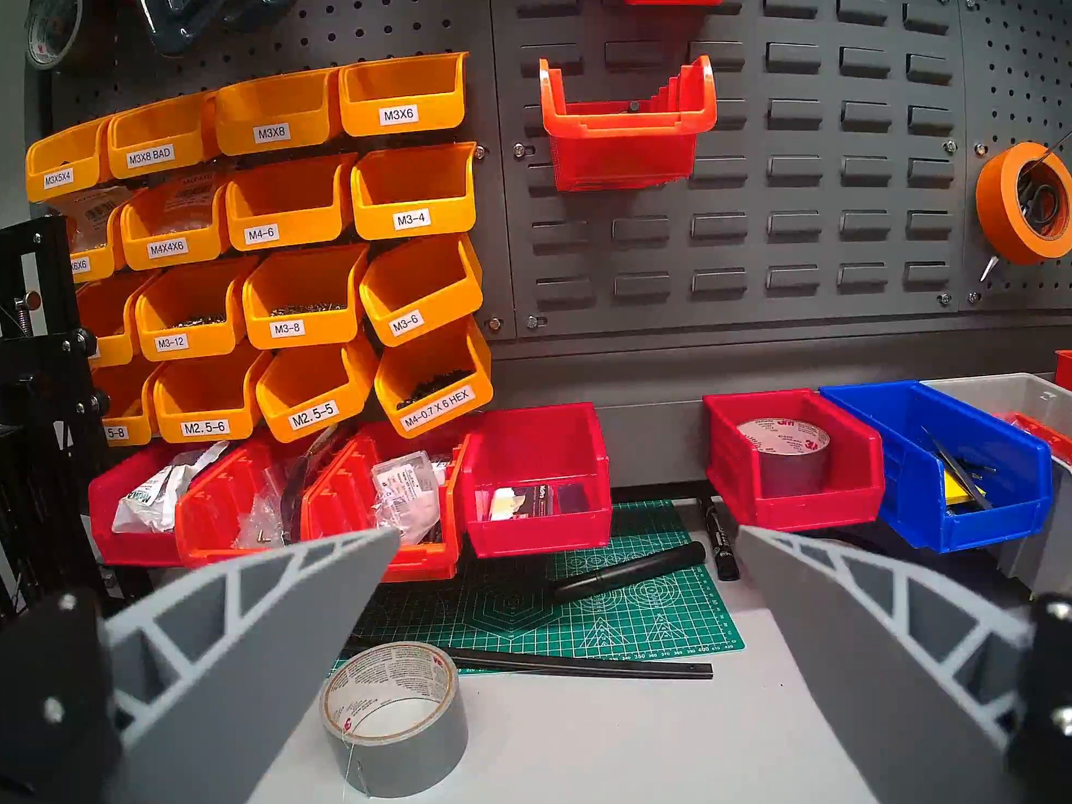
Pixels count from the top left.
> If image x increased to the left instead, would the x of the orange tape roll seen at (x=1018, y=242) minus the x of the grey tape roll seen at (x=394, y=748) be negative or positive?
negative
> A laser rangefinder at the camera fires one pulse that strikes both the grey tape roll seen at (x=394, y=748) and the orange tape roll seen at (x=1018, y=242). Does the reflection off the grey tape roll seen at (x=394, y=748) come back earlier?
yes
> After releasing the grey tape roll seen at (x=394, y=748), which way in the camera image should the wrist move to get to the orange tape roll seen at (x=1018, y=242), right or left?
right
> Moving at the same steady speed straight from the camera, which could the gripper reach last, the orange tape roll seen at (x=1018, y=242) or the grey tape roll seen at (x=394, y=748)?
the orange tape roll
